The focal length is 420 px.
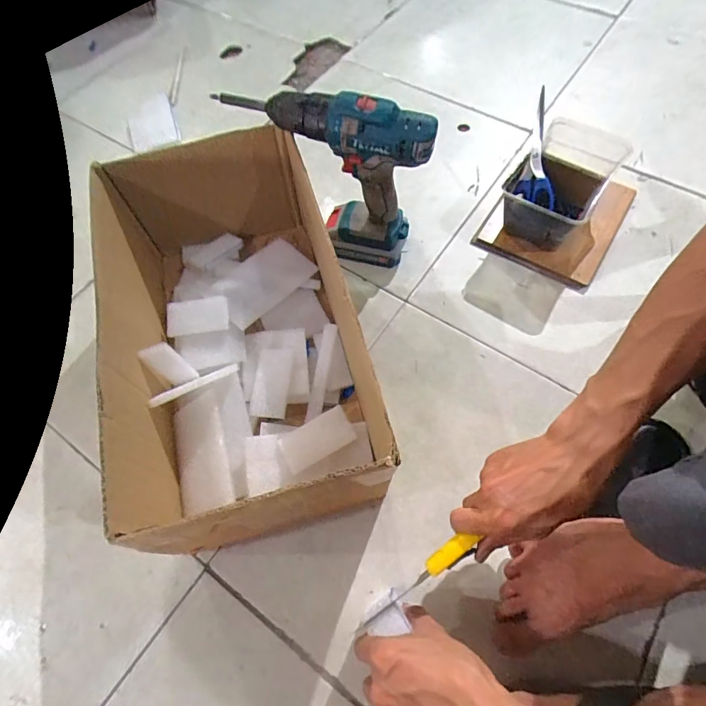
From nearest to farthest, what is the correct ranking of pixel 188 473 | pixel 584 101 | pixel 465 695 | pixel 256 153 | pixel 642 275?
pixel 465 695 → pixel 188 473 → pixel 256 153 → pixel 642 275 → pixel 584 101

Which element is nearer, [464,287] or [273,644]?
[273,644]

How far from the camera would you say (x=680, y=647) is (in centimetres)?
40.2

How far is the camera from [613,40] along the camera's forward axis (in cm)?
83.9

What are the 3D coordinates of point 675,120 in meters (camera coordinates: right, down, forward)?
(0.531, -0.383, 0.698)

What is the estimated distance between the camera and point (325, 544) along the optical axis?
456 millimetres

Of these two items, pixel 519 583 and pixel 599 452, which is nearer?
pixel 599 452

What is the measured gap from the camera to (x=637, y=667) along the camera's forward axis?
0.398 metres

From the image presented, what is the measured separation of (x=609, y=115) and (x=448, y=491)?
0.660 meters

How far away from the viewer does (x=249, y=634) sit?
0.425m

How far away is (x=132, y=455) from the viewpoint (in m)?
0.372

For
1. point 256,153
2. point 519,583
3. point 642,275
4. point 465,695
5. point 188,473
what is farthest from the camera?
point 642,275

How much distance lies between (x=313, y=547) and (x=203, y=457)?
15.1 cm

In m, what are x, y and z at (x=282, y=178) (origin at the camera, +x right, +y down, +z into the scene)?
(-0.092, -0.228, 0.555)

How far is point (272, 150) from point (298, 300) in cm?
18.3

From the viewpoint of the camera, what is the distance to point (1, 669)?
1.374ft

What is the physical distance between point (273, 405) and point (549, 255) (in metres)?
0.427

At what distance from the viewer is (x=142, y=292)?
19.83 inches

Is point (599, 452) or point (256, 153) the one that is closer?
point (599, 452)

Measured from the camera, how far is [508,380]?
52.8cm

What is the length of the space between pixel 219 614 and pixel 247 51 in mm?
958

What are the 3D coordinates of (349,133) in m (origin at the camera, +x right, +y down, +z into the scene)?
(-0.003, -0.231, 0.446)

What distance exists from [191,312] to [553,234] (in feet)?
1.567
